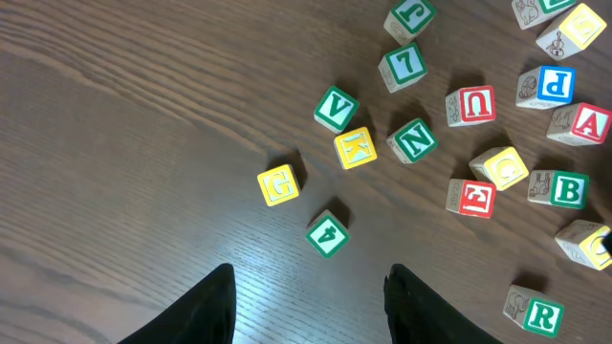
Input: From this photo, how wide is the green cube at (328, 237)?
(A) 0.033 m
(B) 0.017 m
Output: (A) 0.033 m
